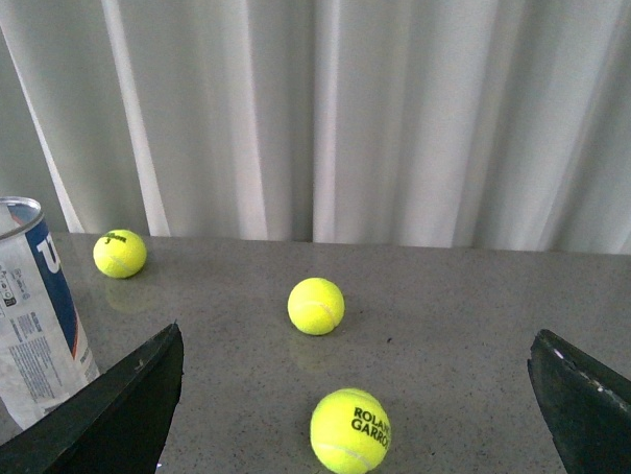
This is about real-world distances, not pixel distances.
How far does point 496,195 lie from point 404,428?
45.2 cm

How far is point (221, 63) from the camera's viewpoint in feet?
1.908

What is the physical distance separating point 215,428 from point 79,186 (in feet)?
1.612

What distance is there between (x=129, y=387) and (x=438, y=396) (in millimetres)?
410

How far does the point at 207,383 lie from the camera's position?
43.5 cm

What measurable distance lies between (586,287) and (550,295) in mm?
69

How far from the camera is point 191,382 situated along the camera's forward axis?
0.437 metres

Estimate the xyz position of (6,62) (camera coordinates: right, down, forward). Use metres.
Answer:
(-0.447, -0.253, 0.602)

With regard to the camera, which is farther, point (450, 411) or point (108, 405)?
point (450, 411)

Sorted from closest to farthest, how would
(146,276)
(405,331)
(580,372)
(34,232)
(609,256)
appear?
1. (580,372)
2. (34,232)
3. (405,331)
4. (146,276)
5. (609,256)

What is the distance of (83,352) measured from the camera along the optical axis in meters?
0.354

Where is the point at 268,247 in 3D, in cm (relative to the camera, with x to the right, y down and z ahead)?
(-7.8, 1.8, 69.3)

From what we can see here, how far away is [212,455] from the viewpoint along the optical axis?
36.3 centimetres

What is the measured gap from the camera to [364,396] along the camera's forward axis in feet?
1.162

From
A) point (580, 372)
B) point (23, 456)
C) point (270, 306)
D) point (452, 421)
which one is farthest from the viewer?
point (270, 306)

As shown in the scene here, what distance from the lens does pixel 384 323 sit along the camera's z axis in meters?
0.527

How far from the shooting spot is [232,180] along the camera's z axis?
2.249ft

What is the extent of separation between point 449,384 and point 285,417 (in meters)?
0.177

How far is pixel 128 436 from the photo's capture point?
0.250 ft

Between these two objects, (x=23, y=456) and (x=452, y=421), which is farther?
(x=452, y=421)

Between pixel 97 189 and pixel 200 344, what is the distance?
0.377 meters

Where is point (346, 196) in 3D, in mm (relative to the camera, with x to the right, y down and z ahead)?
(50, -64, 666)

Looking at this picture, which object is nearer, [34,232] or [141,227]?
[34,232]
